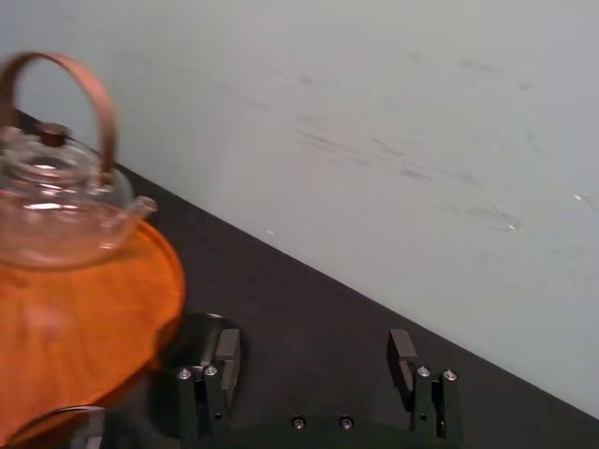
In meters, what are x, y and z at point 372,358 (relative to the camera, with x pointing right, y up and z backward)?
(0.072, -0.131, -0.375)

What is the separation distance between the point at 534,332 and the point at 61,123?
79.5cm

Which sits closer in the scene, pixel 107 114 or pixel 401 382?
pixel 401 382

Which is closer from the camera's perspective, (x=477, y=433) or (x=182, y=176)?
(x=477, y=433)

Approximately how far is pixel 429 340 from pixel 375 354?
86 mm

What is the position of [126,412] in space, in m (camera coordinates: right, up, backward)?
(-0.123, -0.128, -0.256)

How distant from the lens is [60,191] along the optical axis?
1.084 ft

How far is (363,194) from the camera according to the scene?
17.82 inches

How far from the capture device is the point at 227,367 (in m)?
0.156

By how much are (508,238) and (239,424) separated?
0.327 meters

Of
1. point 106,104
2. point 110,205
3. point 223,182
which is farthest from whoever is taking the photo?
point 223,182

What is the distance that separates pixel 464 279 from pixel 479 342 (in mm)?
82

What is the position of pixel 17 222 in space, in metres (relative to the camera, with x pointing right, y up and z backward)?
(-0.249, 0.007, -0.319)

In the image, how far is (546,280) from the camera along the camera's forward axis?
391 mm

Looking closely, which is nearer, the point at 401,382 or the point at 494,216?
the point at 401,382

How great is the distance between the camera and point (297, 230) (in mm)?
506

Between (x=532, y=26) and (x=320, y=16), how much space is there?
0.703ft

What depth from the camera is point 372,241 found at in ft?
1.522

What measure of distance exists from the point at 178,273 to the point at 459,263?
1.027 feet

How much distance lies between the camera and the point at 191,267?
0.421m

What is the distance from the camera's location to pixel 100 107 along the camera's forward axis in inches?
12.27

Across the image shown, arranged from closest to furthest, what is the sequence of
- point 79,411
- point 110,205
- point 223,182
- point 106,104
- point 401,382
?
point 401,382, point 79,411, point 106,104, point 110,205, point 223,182

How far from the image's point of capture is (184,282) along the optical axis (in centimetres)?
39.4
